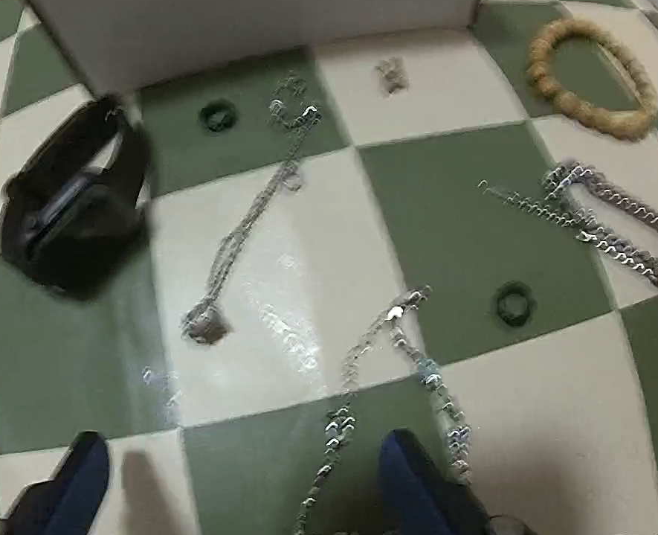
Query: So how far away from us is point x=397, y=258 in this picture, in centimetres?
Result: The depth is 14.1 cm.
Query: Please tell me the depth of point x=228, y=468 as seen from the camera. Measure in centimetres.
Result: Estimated at 11.7 cm.
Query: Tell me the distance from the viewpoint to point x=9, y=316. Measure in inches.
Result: 5.2 in.
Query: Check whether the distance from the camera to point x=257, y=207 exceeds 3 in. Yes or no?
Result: yes
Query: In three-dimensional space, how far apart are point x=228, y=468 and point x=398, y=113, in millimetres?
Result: About 134 mm.
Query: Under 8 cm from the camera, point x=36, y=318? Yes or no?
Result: no
